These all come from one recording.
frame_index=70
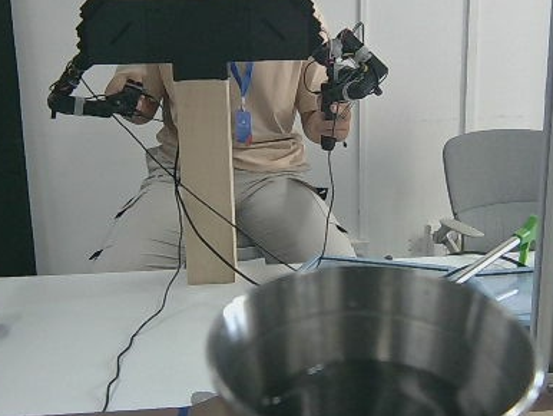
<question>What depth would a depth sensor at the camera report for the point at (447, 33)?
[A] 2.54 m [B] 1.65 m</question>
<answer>[A] 2.54 m</answer>
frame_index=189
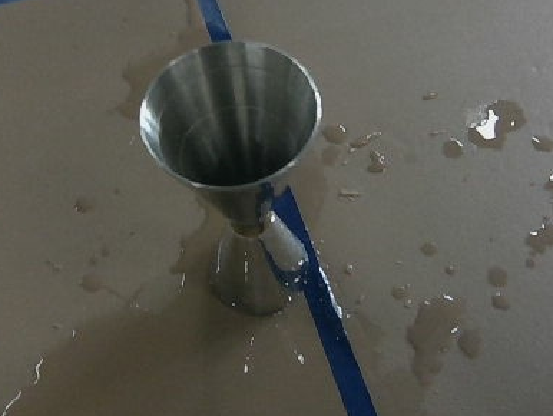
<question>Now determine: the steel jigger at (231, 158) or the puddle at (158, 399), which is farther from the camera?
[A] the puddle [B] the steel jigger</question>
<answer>[A] the puddle</answer>
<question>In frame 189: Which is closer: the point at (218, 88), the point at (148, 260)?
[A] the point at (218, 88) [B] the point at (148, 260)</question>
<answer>[A] the point at (218, 88)</answer>
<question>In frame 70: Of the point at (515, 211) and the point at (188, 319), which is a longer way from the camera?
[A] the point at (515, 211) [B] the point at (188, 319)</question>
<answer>[A] the point at (515, 211)</answer>
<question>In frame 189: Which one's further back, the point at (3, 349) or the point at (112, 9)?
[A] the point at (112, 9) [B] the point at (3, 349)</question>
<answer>[A] the point at (112, 9)</answer>
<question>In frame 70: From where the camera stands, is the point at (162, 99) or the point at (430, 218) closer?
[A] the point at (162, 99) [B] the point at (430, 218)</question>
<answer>[A] the point at (162, 99)</answer>
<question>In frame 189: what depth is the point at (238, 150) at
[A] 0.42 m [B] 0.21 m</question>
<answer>[B] 0.21 m</answer>
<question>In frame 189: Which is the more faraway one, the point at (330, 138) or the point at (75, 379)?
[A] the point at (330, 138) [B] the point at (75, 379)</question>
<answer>[A] the point at (330, 138)</answer>
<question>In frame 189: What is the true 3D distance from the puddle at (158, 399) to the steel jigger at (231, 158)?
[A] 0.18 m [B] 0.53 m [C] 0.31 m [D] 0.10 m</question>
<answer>[D] 0.10 m</answer>
